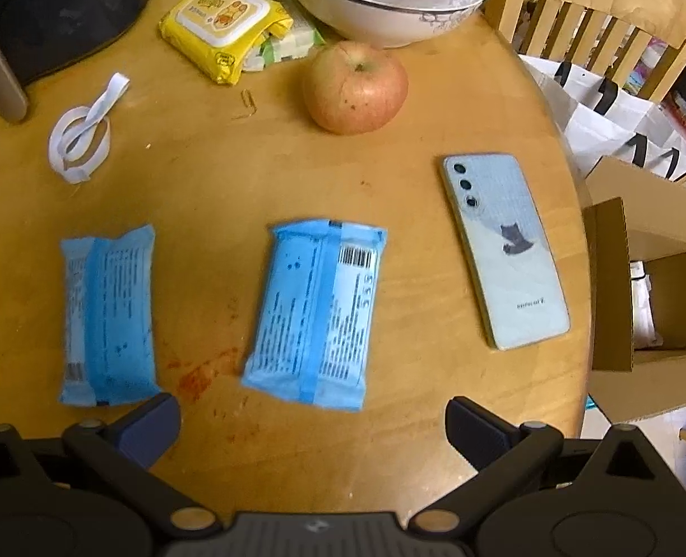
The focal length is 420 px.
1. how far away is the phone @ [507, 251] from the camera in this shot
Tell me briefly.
Roughly 12 inches.
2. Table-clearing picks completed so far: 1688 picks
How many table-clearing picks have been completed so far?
So far, 1688 picks have been completed.
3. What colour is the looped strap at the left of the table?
It is white.
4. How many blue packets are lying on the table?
There are two blue packets on the table.
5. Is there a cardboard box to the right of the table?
Yes, an open one.
